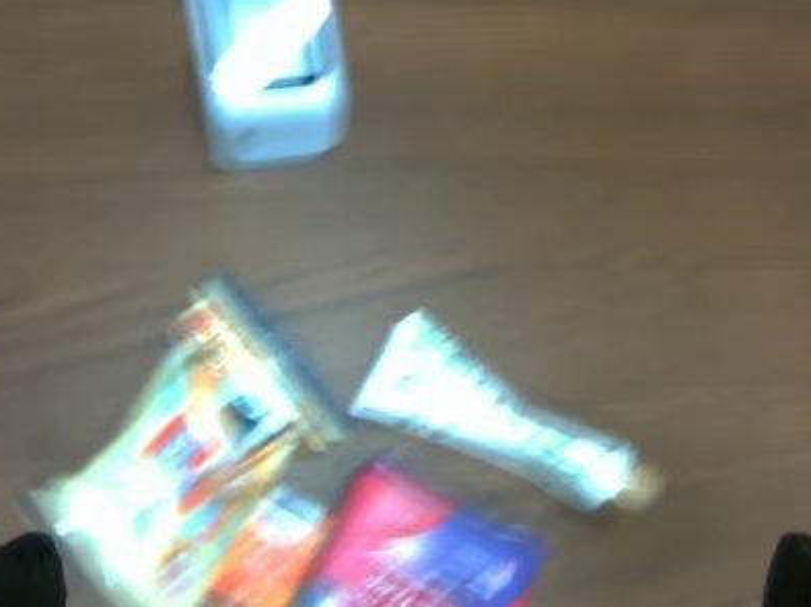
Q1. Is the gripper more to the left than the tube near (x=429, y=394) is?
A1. yes

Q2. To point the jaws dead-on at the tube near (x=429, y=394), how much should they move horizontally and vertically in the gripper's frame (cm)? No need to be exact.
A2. right: 2, down: 18

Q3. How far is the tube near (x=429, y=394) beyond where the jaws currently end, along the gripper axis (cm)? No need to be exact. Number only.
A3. 35

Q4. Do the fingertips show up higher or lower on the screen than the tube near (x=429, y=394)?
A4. lower

